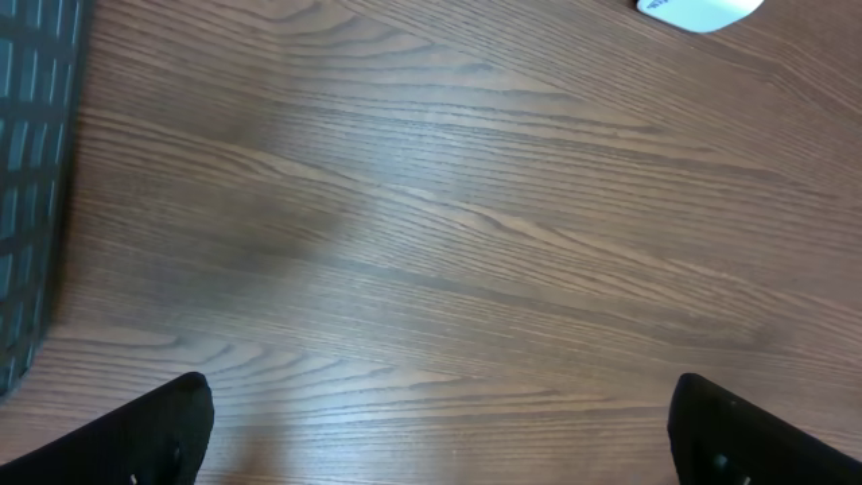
Does the end effector have to travel left to line up with the basket at (27,174)? Format: JSON
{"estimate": true}
From the fingertips, how far forward (along the gripper axis) is the basket at (27,174)? (in meters) Format: JSON
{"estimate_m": 0.162}
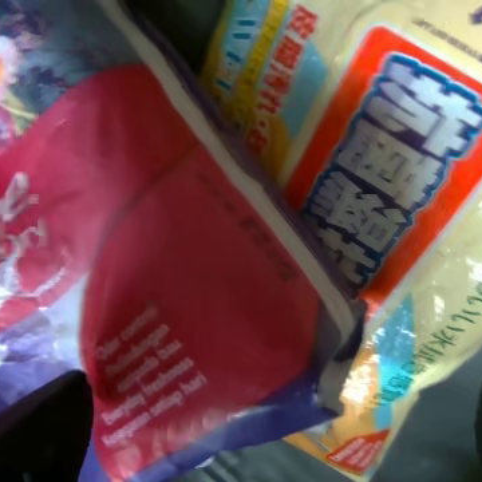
Does the end effector have to travel left to line up with the red packet at (114,295)? Format: JSON
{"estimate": true}
From the fingertips, how far forward (along the gripper axis) is the red packet at (114,295)? (in meters) Format: JSON
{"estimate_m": 0.007}
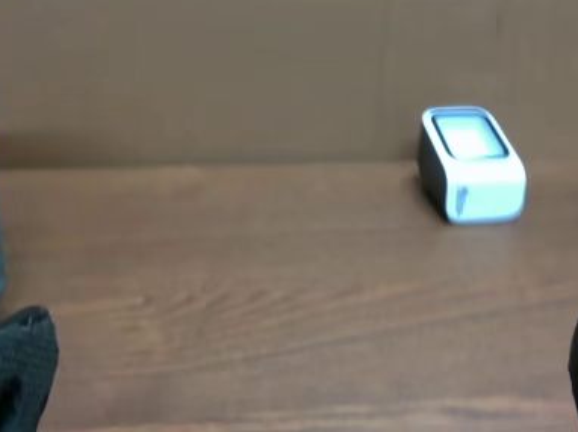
Does the end effector have to travel left to line up with the white scanner? Format: JSON
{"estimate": false}
From the fingertips, how far forward (along the gripper axis) is the white scanner? (in meters) Format: JSON
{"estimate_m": 0.385}
